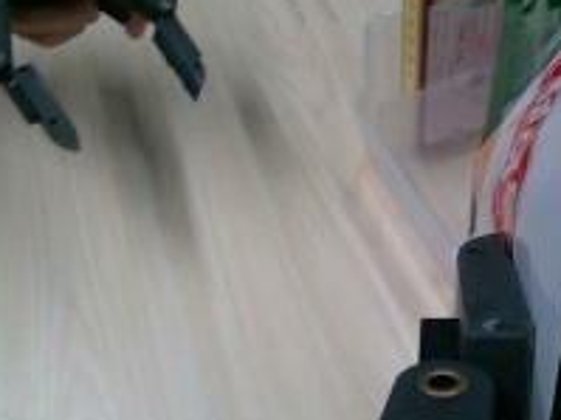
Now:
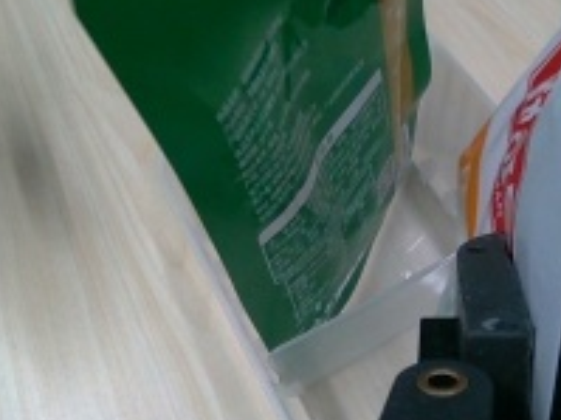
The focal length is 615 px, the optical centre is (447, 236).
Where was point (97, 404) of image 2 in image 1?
[291, 296]
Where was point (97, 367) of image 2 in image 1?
[289, 269]
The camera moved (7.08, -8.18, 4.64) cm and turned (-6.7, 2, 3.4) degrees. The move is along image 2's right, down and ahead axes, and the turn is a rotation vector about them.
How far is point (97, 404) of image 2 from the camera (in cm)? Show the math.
In image 1: (291, 296)
Lens distortion: small
With the camera's turn undone = (291, 296) rotated by (6.7, -2, -3.4) degrees = (271, 234)
Shift in x = 271 - 97 = 174 px
Pixels from centre = 271 - 447 = -176 px
Depth = (focal length * move right - pixels from centre * move ahead) / shift = (615 * 7.08 - (-176) * 4.64) / 174 = (4354.2 - (-816.64)) / 174 = 5170.84 / 174 = 29.7 cm
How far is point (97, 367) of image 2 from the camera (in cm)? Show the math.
In image 1: (289, 269)
Lens distortion: small
With the camera's turn undone = (289, 269) rotated by (6.7, -2, -3.4) degrees = (266, 207)
Shift in x = 266 - 97 = 169 px
Pixels from centre = 266 - 447 = -181 px
Depth = (focal length * move right - pixels from centre * move ahead) / shift = (615 * 7.08 - (-181) * 4.64) / 169 = (4354.2 - (-839.84)) / 169 = 5194.04 / 169 = 30.7 cm
